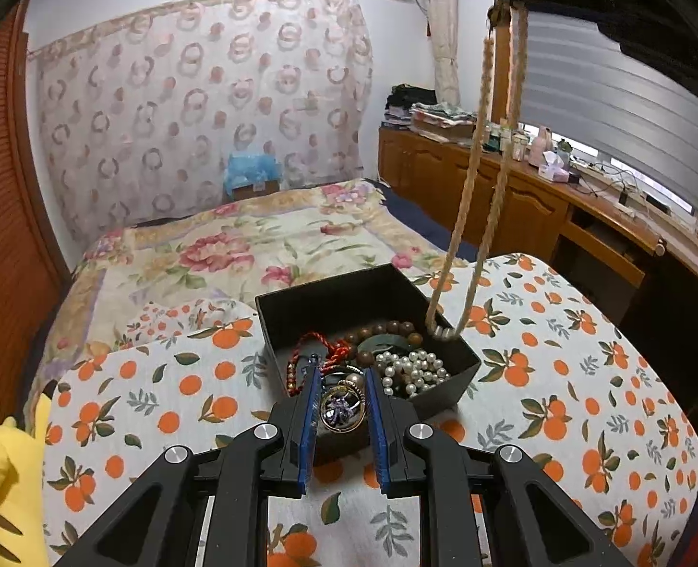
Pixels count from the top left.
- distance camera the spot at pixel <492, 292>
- Approximately 33.4 centimetres
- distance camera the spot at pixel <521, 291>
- Approximately 33.9 centimetres
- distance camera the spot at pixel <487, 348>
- Approximately 26.5 centimetres
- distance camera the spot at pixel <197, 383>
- Approximately 22.1 centimetres
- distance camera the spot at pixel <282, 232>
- Approximately 105.6 centimetres
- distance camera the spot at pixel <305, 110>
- Approximately 174.1 centimetres
